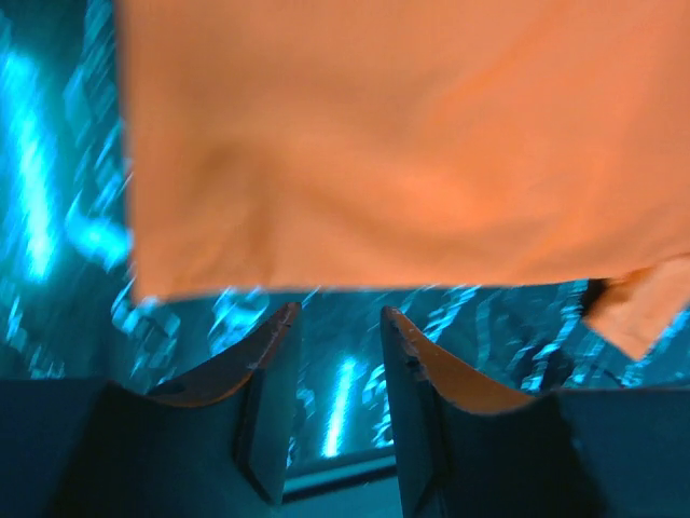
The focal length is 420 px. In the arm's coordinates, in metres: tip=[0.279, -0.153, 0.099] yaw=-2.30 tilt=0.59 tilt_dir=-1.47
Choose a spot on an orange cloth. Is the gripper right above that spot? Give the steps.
Orange cloth: pixel (334, 142)
Spot straight below the gripper: (277, 238)
Offset right in the image ~ 0.032 m
Offset up in the image ~ 0.045 m
Image right, in the arm's axes = (cos(yaw), sin(yaw)) = (cos(-2.30), sin(-2.30)) = (-0.666, -0.746)
Image up, in the arm's axes = (-sin(yaw), cos(yaw)) = (0.746, -0.666)
Move = offset right * image right + offset up * image up = 0.032 * (-0.666, -0.746) + 0.045 * (0.746, -0.666) = (0.012, -0.054) m
Target = tip + move = (0.279, -0.153) + (0.012, -0.054) = (0.291, -0.207) m
Length of the move = sqrt(0.012**2 + (-0.054)**2) = 0.055 m
Lined up (within 0.02 m)? 0.055 >= 0.02, so no
